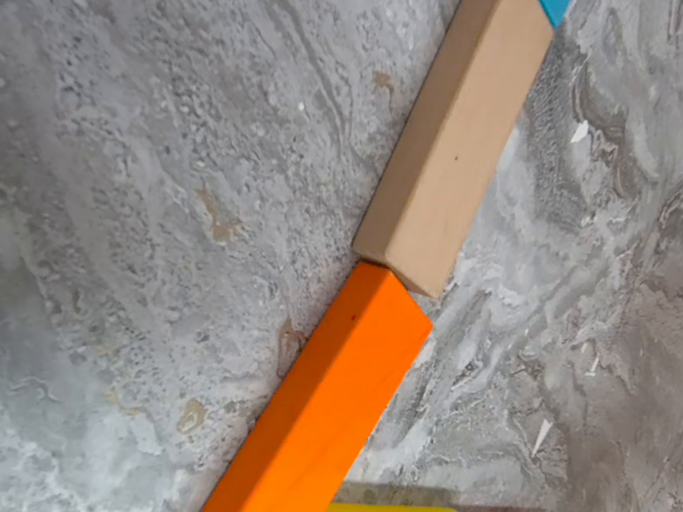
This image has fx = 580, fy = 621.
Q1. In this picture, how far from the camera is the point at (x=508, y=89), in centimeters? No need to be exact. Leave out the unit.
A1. 19

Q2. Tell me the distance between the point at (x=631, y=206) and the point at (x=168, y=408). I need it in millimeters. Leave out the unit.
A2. 243

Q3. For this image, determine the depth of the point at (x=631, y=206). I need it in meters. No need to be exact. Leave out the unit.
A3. 0.29

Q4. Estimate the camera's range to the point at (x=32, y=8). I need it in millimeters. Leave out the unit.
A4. 113

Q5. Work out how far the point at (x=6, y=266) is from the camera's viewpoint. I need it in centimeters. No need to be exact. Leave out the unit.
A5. 12

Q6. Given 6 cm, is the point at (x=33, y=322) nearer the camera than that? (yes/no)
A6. no

